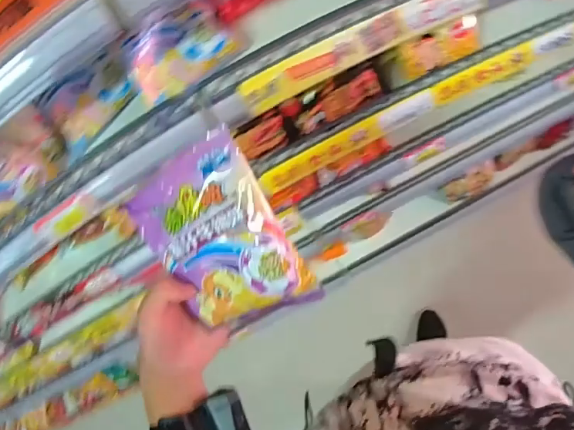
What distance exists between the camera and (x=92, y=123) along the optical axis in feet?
1.624

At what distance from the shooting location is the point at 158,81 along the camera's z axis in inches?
18.18

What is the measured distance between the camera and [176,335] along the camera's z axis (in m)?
0.444

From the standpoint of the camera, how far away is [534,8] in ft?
2.151

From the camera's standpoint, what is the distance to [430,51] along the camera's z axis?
62.9cm

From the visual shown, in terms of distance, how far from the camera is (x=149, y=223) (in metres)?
0.415

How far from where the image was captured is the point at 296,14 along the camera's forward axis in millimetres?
467

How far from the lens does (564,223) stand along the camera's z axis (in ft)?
1.141
